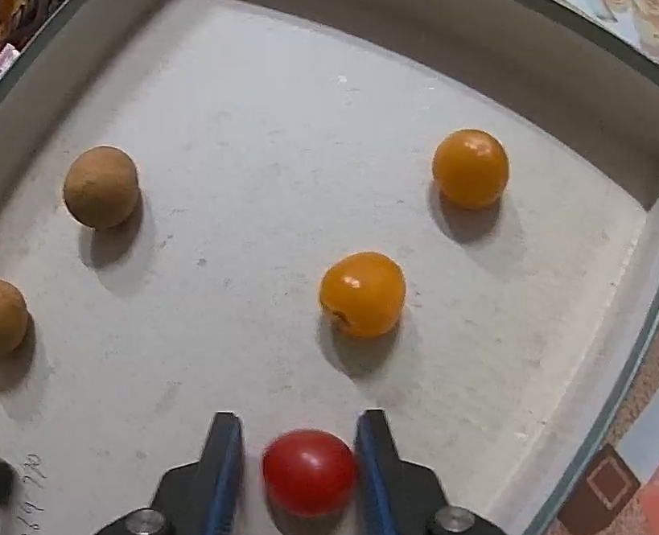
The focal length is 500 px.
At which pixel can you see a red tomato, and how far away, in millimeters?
(310, 472), 102 millimeters

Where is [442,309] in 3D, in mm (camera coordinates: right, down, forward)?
(31, 11, 132)

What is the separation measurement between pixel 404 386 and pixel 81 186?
10.7 centimetres

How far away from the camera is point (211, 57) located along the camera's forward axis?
166 millimetres

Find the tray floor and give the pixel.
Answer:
[245, 93]

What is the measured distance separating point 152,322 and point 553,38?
149 millimetres

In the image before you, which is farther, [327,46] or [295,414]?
[327,46]

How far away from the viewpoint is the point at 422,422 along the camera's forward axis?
12.4 cm

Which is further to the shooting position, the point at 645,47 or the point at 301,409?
the point at 645,47

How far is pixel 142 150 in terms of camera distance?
0.517 feet

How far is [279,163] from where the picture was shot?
5.87 inches

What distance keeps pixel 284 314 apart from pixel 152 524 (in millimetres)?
76

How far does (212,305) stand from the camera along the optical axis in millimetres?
139

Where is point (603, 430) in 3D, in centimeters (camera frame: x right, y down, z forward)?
(5.9, 3.3, 9.0)

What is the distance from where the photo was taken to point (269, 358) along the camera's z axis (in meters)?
0.133

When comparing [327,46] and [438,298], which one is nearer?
[438,298]

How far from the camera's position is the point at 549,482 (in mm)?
96

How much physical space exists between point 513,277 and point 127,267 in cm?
11.5

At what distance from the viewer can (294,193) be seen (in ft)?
0.478
